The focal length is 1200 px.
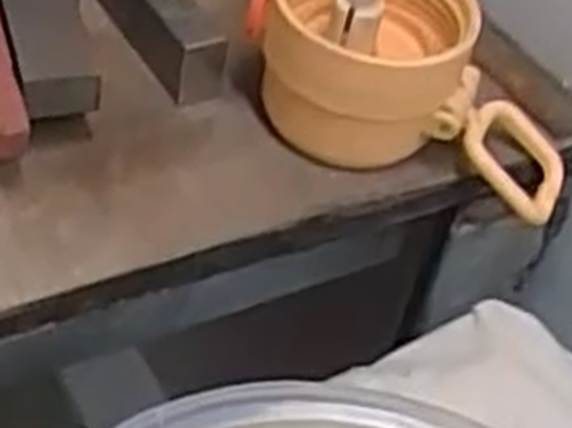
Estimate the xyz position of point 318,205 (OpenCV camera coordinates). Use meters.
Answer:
(0.010, -0.003, 0.372)

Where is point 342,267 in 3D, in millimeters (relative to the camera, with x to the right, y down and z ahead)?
(20, 20, 441)

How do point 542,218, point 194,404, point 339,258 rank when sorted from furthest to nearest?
point 339,258 → point 542,218 → point 194,404

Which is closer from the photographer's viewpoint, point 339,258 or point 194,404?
point 194,404

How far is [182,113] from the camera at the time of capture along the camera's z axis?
1.298 feet

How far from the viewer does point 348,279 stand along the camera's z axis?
0.450 m

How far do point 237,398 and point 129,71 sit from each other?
17.2cm

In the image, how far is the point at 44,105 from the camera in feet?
1.175

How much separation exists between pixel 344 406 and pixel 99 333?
146mm

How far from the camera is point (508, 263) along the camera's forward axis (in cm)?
43.6

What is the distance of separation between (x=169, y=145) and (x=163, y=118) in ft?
0.040

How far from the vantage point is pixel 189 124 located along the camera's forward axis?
39.2cm

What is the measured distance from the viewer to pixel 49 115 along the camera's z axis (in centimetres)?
36.2

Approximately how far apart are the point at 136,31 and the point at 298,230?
97 millimetres

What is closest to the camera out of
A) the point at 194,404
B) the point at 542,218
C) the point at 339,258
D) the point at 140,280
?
the point at 194,404

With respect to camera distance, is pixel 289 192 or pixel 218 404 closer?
pixel 218 404

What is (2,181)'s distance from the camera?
0.368m

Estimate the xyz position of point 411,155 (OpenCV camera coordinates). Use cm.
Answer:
(4.1, -1.9, 39.4)

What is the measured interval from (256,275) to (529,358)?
0.095 meters

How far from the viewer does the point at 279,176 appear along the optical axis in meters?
0.380

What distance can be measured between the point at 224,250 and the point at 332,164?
1.98 inches

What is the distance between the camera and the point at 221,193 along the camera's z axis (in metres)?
0.373
